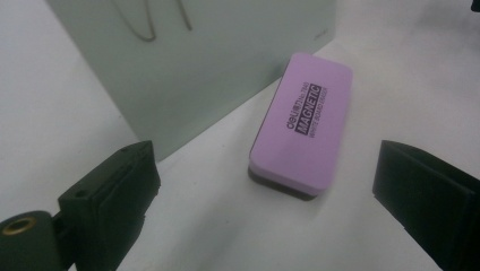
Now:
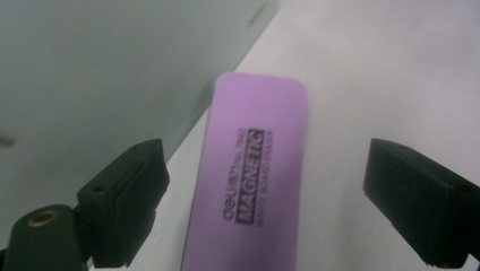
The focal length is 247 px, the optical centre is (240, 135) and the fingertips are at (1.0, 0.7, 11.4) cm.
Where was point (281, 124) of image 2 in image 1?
[333, 86]
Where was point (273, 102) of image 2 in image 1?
[329, 74]
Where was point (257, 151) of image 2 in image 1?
[315, 96]
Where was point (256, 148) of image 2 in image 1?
[314, 94]
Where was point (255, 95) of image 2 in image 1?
[317, 67]
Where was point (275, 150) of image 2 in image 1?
[327, 99]
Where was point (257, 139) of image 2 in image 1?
[316, 90]
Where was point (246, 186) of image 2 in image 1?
[305, 113]
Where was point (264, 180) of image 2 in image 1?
[318, 112]
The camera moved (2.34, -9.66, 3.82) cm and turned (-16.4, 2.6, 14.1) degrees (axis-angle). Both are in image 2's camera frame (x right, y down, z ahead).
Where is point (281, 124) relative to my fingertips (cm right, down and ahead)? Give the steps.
In image 1: (333, 86)
Lens distortion: small
Corrected for the turn = (333, 86) rotated by (16.4, -2.6, -14.1) degrees = (305, -15)
Parallax in y = -15 - 124 = -139 px
Pixels from centre = -15 - 135 = -150 px
Depth = (focal length × move down - pixels from centre × move ahead) / parallax = (247 × (-9.66) - (-150) × 3.82) / (-139) = (-2386.02 - (-573)) / (-139) = -1813.02 / (-139) = 13.0 cm
Right of the camera = (x - centre x) × depth / focal length = (281 - 240) × 13.0 / 247 = 2.2 cm
Down from the camera = (y - centre y) × depth / focal length = (124 - 135) × 13.0 / 247 = -0.6 cm
From the fingertips = (right, down, depth) - fingertips = (2.2, -0.6, 13.0) - (1.0, 0.7, 11.4) = (1.2, -1.3, 1.6) cm
Between the fingers? no
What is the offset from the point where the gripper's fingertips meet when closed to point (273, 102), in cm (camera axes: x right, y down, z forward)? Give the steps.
In image 1: (329, 74)
Lens distortion: small
Corrected for the turn = (329, 74) rotated by (16.4, -2.6, -14.1) degrees = (299, -29)
Parallax in y = -29 - 102 = -131 px
Pixels from centre = -29 - 135 = -164 px
Depth = (focal length × move down - pixels from centre × move ahead) / parallax = (247 × (-9.66) - (-164) × 3.82) / (-131) = (-2386.02 - (-626.48)) / (-131) = -1759.54 / (-131) = 13.4 cm
Right of the camera = (x - centre x) × depth / focal length = (273 - 240) × 13.4 / 247 = 1.8 cm
Down from the camera = (y - centre y) × depth / focal length = (102 - 135) × 13.4 / 247 = -1.8 cm
From the fingertips = (right, down, depth) - fingertips = (1.8, -1.8, 13.4) - (1.0, 0.7, 11.4) = (0.8, -2.5, 2.0) cm
Between the fingers? no
